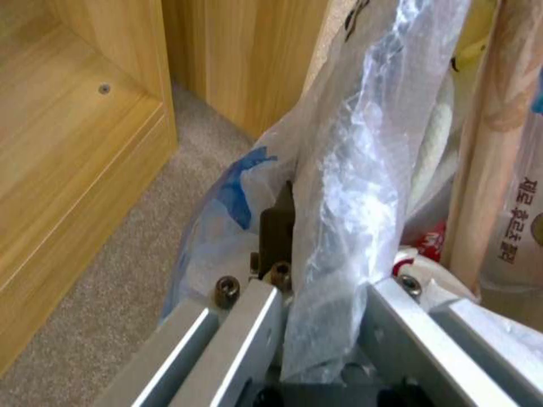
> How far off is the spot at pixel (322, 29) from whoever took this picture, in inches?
About 13.3 inches.
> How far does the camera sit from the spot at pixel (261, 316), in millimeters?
It's about 81 millimeters away.
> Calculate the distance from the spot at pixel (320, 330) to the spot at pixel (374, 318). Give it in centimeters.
~1.7 centimeters
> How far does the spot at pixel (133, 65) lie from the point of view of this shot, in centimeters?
Looks like 36.1 centimeters.
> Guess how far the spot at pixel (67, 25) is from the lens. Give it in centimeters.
About 38.5 centimeters from the camera.
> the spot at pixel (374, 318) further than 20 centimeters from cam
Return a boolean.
false
